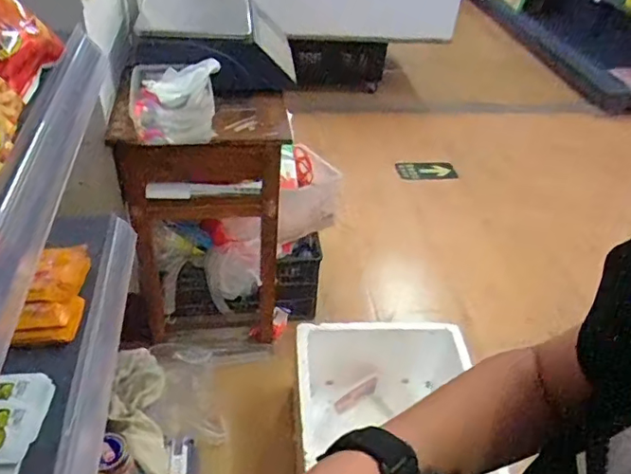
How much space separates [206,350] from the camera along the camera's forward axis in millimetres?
1668

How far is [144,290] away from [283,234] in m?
0.45

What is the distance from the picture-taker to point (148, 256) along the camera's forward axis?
1.48m

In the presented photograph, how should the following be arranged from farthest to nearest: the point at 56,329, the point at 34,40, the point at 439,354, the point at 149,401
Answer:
the point at 439,354 > the point at 149,401 > the point at 56,329 > the point at 34,40

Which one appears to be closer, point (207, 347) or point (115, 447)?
point (115, 447)

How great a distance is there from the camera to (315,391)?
1.58 meters

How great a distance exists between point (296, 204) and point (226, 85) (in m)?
0.41

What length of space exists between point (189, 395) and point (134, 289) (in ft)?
1.10

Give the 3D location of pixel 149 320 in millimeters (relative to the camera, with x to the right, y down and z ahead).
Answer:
(-487, 245, 1554)

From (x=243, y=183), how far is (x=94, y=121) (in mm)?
350

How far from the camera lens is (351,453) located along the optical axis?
308 mm

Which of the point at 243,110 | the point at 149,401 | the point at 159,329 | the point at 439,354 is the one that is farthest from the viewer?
the point at 439,354

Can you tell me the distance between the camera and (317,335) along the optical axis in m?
1.56

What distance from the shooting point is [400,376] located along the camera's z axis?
171.2cm

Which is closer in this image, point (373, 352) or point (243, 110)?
point (243, 110)

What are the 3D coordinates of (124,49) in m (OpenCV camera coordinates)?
(-0.442, -0.433, 1.228)

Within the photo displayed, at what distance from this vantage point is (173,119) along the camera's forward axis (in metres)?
1.14

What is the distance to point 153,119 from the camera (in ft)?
3.59

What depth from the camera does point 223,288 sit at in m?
1.53

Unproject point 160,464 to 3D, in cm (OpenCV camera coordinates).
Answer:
(-26.4, 38.8, 90.5)

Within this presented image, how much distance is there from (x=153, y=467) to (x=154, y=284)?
70.2 cm

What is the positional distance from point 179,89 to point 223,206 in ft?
0.97

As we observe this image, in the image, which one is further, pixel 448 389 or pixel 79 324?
pixel 79 324
